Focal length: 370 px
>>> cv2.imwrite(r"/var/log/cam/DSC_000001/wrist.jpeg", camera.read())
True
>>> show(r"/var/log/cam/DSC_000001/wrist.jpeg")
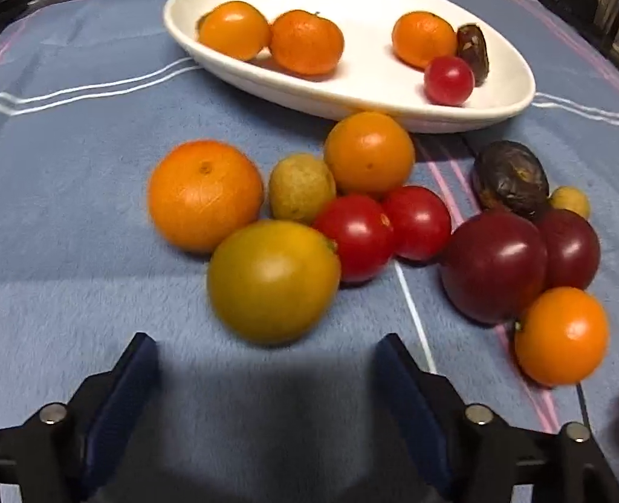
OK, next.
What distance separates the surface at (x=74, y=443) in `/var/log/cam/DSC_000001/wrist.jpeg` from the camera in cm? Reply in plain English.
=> Along the camera's viewing axis, the surface at (x=74, y=443) in `/var/log/cam/DSC_000001/wrist.jpeg` is 6.0 centimetres out.
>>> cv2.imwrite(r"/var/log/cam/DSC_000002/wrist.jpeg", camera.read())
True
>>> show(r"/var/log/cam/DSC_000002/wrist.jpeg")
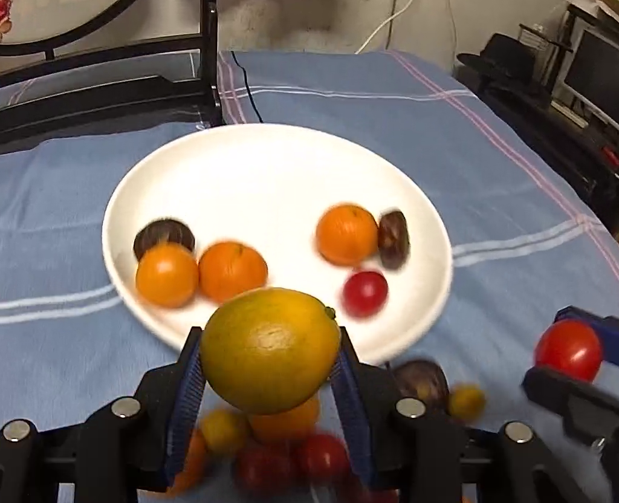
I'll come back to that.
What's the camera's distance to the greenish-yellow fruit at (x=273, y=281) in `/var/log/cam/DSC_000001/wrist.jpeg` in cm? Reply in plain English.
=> Looking through the camera, the greenish-yellow fruit at (x=273, y=281) in `/var/log/cam/DSC_000001/wrist.jpeg` is about 10.1 centimetres away.
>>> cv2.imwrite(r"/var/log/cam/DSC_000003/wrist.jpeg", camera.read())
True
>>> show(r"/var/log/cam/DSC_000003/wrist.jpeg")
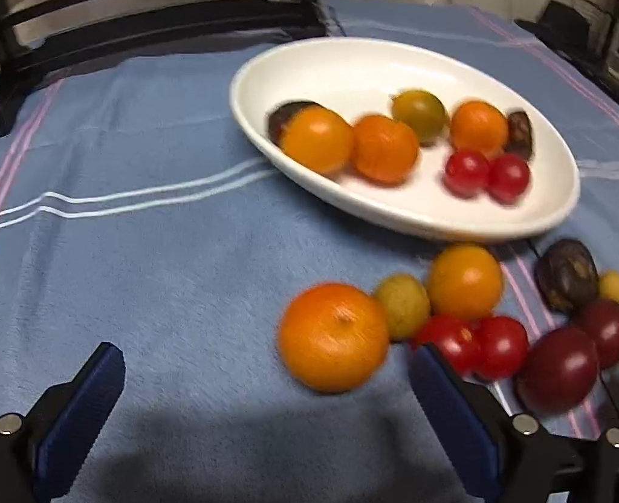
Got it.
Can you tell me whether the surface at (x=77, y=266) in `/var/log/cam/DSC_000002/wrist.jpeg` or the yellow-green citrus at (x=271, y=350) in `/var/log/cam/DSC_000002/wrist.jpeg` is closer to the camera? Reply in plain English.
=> Looking at the surface at (x=77, y=266) in `/var/log/cam/DSC_000002/wrist.jpeg` and the yellow-green citrus at (x=271, y=350) in `/var/log/cam/DSC_000002/wrist.jpeg`, what sits nearer the lens is the yellow-green citrus at (x=271, y=350) in `/var/log/cam/DSC_000002/wrist.jpeg`.
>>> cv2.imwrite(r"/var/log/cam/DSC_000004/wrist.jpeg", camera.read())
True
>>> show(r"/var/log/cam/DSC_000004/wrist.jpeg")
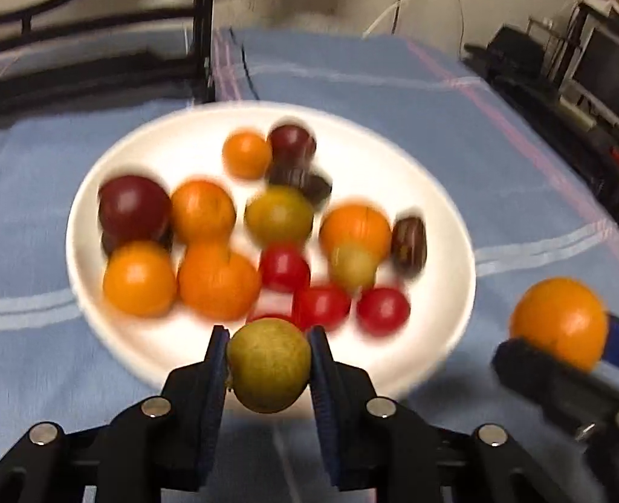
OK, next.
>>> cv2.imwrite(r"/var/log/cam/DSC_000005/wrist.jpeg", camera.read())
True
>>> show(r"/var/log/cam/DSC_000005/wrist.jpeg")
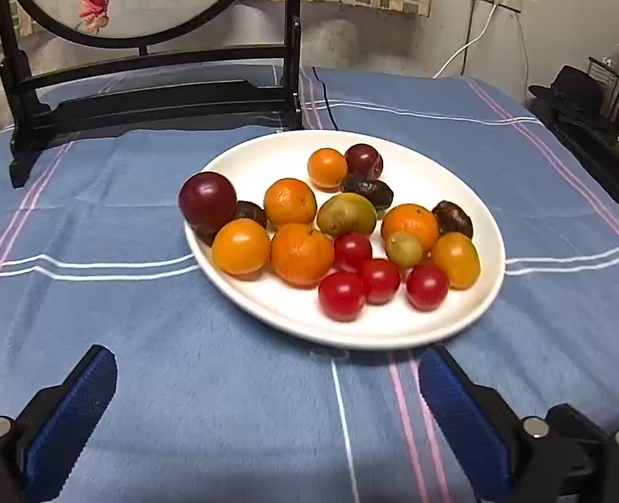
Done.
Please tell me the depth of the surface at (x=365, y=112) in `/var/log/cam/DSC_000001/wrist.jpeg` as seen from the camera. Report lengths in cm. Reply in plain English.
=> Measured from the camera, the surface at (x=365, y=112) in `/var/log/cam/DSC_000001/wrist.jpeg` is 14.2 centimetres away.
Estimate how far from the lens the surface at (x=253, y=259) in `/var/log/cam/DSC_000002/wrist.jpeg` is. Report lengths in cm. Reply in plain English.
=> The surface at (x=253, y=259) in `/var/log/cam/DSC_000002/wrist.jpeg` has a depth from the camera of 22.1 centimetres.
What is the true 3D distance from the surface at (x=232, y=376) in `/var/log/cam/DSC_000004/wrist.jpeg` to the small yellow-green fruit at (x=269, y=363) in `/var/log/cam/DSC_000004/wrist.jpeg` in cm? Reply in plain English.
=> Measured point to point, the surface at (x=232, y=376) in `/var/log/cam/DSC_000004/wrist.jpeg` and the small yellow-green fruit at (x=269, y=363) in `/var/log/cam/DSC_000004/wrist.jpeg` are 1.4 centimetres apart.
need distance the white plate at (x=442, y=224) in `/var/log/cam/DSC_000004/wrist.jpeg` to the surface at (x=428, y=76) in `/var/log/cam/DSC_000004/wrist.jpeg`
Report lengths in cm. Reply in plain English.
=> The straight-line distance between the white plate at (x=442, y=224) in `/var/log/cam/DSC_000004/wrist.jpeg` and the surface at (x=428, y=76) in `/var/log/cam/DSC_000004/wrist.jpeg` is 35.9 centimetres.
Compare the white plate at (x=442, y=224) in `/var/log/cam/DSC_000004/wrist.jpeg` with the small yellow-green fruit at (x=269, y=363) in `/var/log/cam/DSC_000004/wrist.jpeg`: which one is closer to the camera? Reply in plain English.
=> Of the white plate at (x=442, y=224) in `/var/log/cam/DSC_000004/wrist.jpeg` and the small yellow-green fruit at (x=269, y=363) in `/var/log/cam/DSC_000004/wrist.jpeg`, the lower depth value goes to the small yellow-green fruit.
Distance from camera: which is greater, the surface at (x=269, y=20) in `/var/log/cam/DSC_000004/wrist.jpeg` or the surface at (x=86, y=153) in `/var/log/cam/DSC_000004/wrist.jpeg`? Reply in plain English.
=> Of the surface at (x=269, y=20) in `/var/log/cam/DSC_000004/wrist.jpeg` and the surface at (x=86, y=153) in `/var/log/cam/DSC_000004/wrist.jpeg`, the one with the larger depth is the surface at (x=269, y=20) in `/var/log/cam/DSC_000004/wrist.jpeg`.
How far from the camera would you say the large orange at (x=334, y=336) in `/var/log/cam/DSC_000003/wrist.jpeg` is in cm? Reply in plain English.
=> The image puts the large orange at (x=334, y=336) in `/var/log/cam/DSC_000003/wrist.jpeg` at a depth of 12.9 centimetres.
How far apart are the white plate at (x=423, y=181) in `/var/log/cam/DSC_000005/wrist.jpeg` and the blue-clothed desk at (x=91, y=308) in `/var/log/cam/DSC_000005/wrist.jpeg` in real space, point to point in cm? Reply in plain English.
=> From the white plate at (x=423, y=181) in `/var/log/cam/DSC_000005/wrist.jpeg` to the blue-clothed desk at (x=91, y=308) in `/var/log/cam/DSC_000005/wrist.jpeg` it is 31.4 centimetres.
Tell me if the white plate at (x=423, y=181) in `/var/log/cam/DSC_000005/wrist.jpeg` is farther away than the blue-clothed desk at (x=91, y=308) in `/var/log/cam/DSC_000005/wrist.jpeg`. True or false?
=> true
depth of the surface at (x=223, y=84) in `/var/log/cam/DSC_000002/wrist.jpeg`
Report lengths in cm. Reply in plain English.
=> The distance from the camera to the surface at (x=223, y=84) in `/var/log/cam/DSC_000002/wrist.jpeg` is 46.8 centimetres.
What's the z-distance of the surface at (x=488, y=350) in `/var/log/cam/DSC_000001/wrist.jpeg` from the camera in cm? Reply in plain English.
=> Looking through the camera, the surface at (x=488, y=350) in `/var/log/cam/DSC_000001/wrist.jpeg` is about 12.7 centimetres away.
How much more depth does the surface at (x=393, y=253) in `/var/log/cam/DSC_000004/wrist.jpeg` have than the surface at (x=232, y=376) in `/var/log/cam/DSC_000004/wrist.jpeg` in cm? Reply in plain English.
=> Seen from the camera, the surface at (x=393, y=253) in `/var/log/cam/DSC_000004/wrist.jpeg` lies further off than the surface at (x=232, y=376) in `/var/log/cam/DSC_000004/wrist.jpeg` by about 11.8 centimetres.
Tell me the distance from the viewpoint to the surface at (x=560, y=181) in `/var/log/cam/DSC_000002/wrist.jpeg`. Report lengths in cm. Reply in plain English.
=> Seen from the camera, the surface at (x=560, y=181) in `/var/log/cam/DSC_000002/wrist.jpeg` lies at a depth of 41.0 centimetres.
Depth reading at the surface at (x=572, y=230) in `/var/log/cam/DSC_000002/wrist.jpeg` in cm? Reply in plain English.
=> From where the picture was taken, the surface at (x=572, y=230) in `/var/log/cam/DSC_000002/wrist.jpeg` is about 34.6 centimetres away.
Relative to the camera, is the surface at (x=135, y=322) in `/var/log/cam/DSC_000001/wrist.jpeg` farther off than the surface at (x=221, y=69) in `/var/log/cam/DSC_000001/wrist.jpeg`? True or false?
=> false
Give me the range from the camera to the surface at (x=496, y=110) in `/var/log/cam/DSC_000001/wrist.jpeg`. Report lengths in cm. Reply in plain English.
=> Looking through the camera, the surface at (x=496, y=110) in `/var/log/cam/DSC_000001/wrist.jpeg` is about 15.5 centimetres away.
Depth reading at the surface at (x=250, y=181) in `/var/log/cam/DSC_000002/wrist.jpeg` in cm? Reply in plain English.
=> The camera sees the surface at (x=250, y=181) in `/var/log/cam/DSC_000002/wrist.jpeg` at a depth of 32.2 centimetres.
